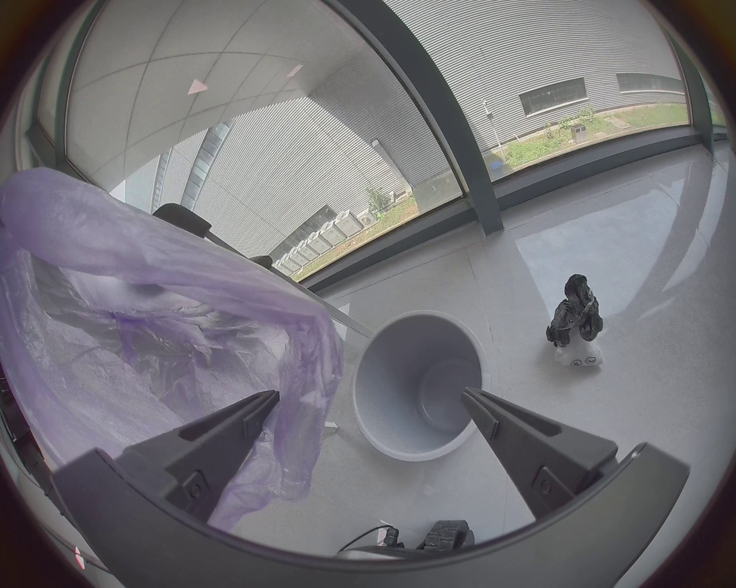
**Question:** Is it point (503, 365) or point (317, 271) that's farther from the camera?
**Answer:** point (317, 271)

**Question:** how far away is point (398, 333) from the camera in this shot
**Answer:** 0.360 m

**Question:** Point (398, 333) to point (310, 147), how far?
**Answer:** 0.605 m

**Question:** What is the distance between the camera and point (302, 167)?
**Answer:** 0.578 m

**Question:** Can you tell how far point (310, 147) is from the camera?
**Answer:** 0.524 m

